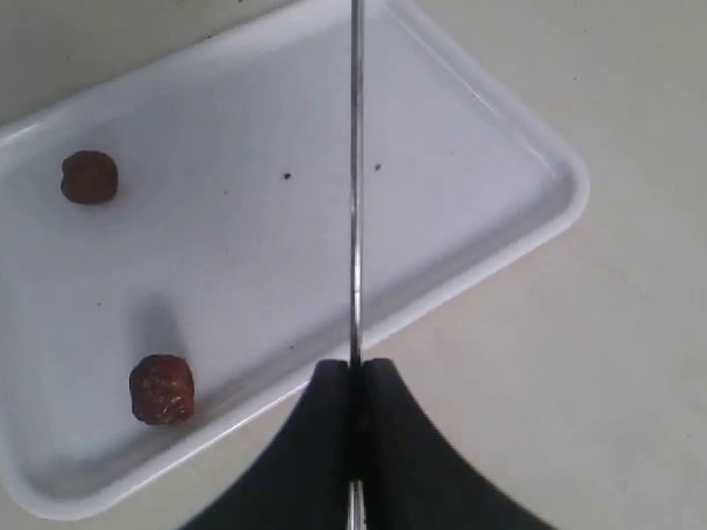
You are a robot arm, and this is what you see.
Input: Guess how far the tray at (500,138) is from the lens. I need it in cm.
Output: ~27.3 cm
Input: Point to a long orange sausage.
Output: I can't answer that: there isn't a long orange sausage in the photo.
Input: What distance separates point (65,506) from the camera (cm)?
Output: ~19.7 cm
